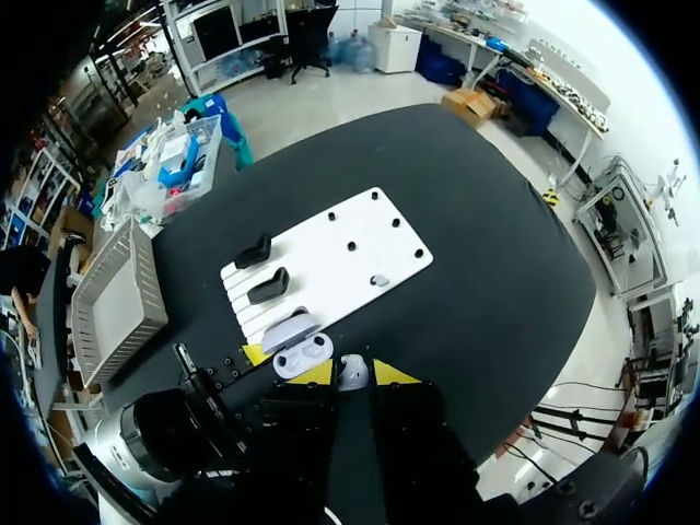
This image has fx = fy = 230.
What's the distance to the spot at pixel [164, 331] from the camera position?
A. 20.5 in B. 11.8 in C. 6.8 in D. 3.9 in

B

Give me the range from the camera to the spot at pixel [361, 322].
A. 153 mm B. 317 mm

B

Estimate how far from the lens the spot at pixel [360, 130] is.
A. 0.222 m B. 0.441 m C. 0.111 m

B

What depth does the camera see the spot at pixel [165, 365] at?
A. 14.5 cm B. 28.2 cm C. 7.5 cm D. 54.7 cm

B

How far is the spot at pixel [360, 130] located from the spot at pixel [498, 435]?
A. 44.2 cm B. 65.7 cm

B

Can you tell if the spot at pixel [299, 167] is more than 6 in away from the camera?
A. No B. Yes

B

